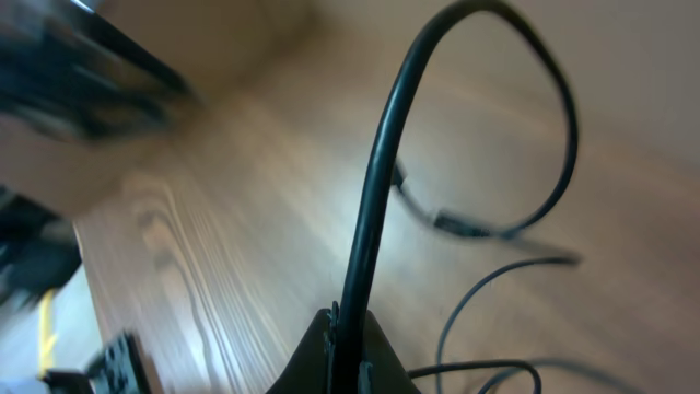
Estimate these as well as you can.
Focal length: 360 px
The camera depth at pixel (466,216) is 20.2 in.
The distance between the camera and pixel (218,258) comes out to 24.8 in.
Of pixel (469,85) and pixel (543,200), the shallower in depth is pixel (543,200).
The real-world distance between pixel (466,216) and pixel (571,266) is approximately 5.6 in.
The image puts pixel (657,293) at a depth of 15.4 in.
Pixel (571,266) has a depth from the camera of 17.1 in.
The image puts pixel (673,196) at a depth of 17.1 in.
